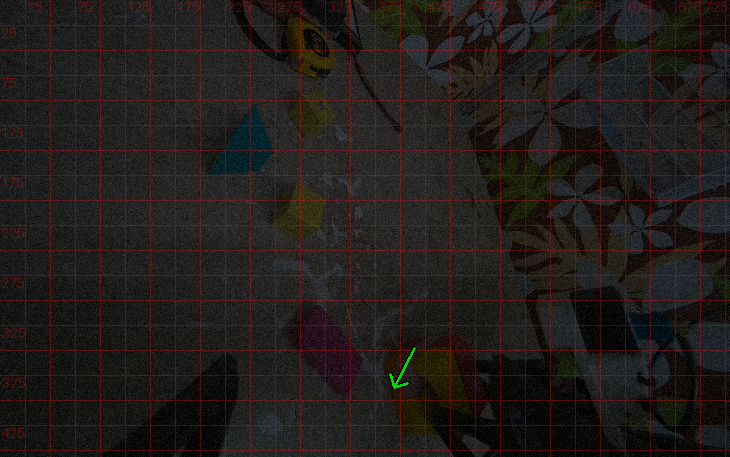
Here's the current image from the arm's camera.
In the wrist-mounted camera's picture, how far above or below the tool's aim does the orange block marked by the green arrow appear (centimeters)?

Down 14.5 centimetres.

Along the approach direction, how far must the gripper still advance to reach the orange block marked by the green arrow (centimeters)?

8.9 centimetres.

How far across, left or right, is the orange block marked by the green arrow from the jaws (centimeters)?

Right 3.1 centimetres.

